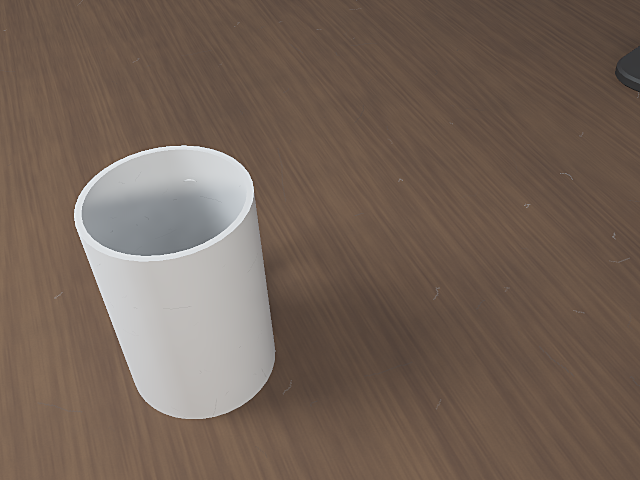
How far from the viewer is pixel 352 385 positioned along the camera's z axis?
0.357m

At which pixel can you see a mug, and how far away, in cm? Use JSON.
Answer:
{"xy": [186, 297], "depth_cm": 28.6}

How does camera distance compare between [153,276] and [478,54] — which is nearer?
[153,276]

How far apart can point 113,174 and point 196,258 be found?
71 mm

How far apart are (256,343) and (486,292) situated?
0.142 metres

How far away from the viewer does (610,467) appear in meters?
0.319

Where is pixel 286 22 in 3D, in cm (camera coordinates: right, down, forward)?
(-3.1, -20.2, 65.1)

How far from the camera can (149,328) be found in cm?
29.9

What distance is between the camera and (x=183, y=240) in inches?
14.21

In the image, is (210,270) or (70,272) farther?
(70,272)

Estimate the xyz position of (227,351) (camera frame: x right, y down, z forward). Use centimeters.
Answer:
(-4.2, 5.1, 31.9)

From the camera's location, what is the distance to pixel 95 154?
51.1 centimetres

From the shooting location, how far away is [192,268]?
27.7 cm

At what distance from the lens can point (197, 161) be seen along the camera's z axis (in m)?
0.326

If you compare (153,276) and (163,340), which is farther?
(163,340)

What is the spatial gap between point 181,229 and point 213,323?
7.2 cm

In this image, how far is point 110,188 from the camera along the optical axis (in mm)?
317

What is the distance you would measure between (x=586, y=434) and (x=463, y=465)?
0.062 meters
